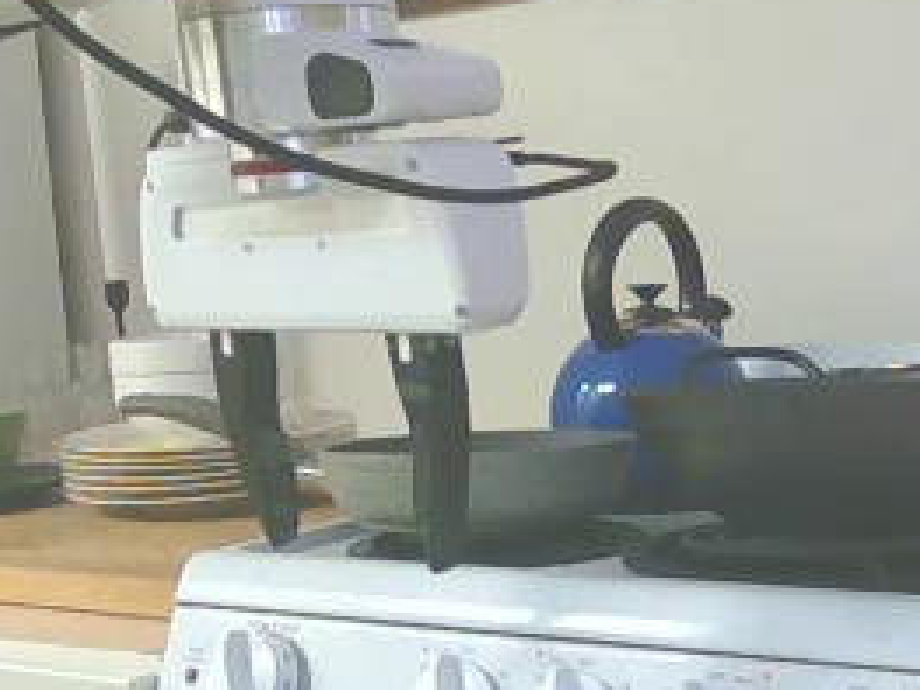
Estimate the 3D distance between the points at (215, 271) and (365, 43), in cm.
12.7
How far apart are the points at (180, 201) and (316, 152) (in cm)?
10.6
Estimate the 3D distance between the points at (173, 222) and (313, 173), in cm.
9.8
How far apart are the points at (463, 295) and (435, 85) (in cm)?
7.7
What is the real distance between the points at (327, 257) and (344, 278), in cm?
1.2
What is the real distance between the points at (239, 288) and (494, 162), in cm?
13.5
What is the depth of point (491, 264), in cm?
51.9
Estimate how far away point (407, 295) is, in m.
0.531
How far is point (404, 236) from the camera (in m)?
0.526
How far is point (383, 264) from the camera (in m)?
0.536
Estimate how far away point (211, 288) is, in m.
0.599
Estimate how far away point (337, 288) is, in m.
0.553
